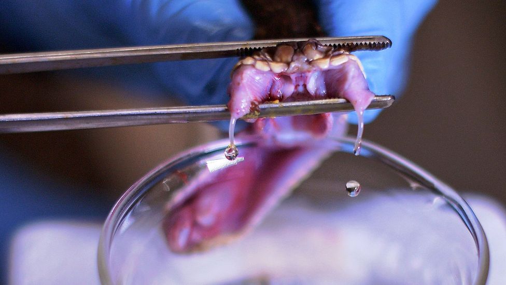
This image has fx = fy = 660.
### Tell me how far into the scene the glass petri dish sits, measured from the camera. Measure in millimetres. Roughly is fine.
Close to 127 mm.

### Check the length of the glass petri dish. Measure in millimetres. Roughly is fine.
Approximately 68 mm.

